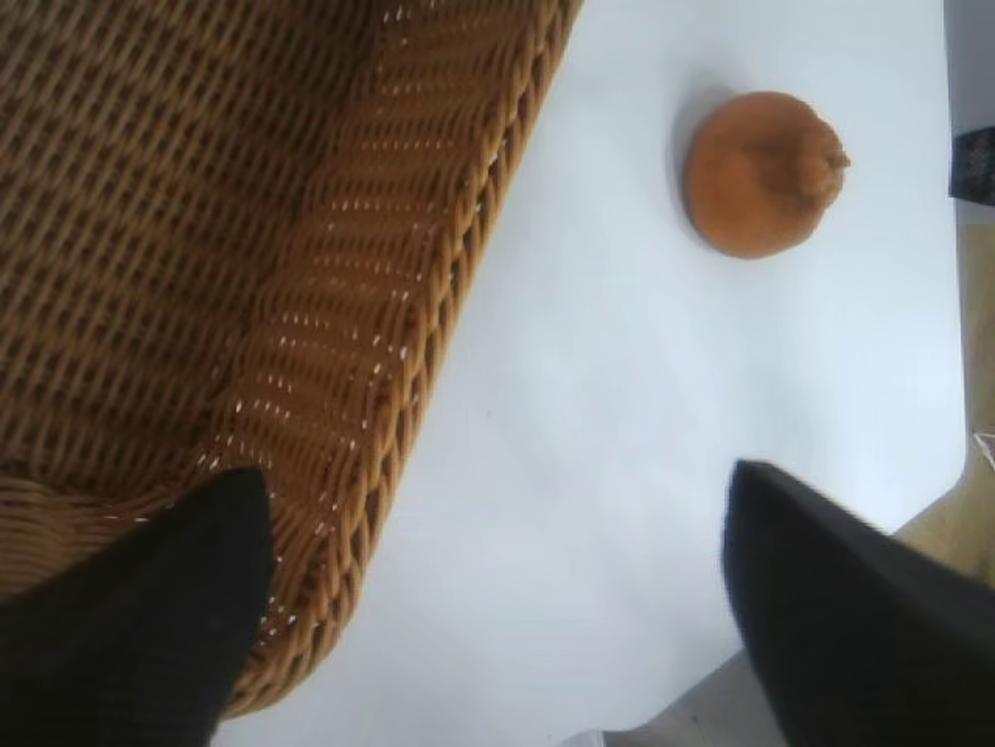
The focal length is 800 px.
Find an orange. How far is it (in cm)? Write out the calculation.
Pixel: (761, 171)
Edges: (712, 247), (804, 103)
Span in pixels = √((804 - 712)² + (247 - 103)²) = 171 px
Real span ≈ 8.8 cm
Distance = focal length × real span / span in pixels = 800 × 8.8 / 171 = 41.2 cm
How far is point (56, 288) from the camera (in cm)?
25.7
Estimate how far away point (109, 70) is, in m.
0.260
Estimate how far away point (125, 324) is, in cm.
26.8
